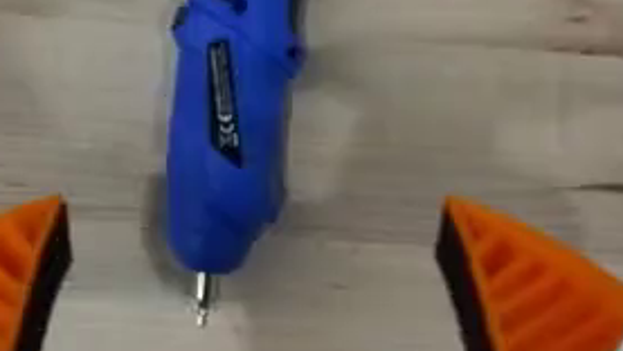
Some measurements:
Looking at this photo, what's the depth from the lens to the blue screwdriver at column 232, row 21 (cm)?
I'd say 32.9 cm.
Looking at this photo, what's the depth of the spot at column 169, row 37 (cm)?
Looks like 36.8 cm.
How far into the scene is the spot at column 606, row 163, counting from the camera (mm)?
I'd say 385 mm.
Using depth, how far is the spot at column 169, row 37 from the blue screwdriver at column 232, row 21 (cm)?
About 5.0 cm apart.
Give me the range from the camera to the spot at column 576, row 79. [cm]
Looks like 38.2 cm.
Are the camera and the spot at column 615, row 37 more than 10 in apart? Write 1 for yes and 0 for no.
1
